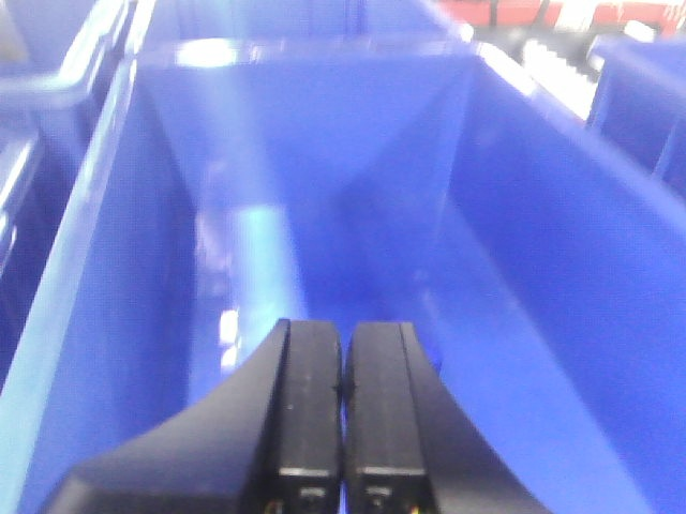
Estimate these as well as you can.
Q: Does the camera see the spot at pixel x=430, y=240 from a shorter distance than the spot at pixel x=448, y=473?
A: No
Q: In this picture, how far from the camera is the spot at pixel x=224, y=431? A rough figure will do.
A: 8 cm
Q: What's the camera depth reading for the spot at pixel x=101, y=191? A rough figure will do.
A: 32 cm
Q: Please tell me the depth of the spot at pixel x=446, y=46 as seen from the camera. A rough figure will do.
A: 54 cm
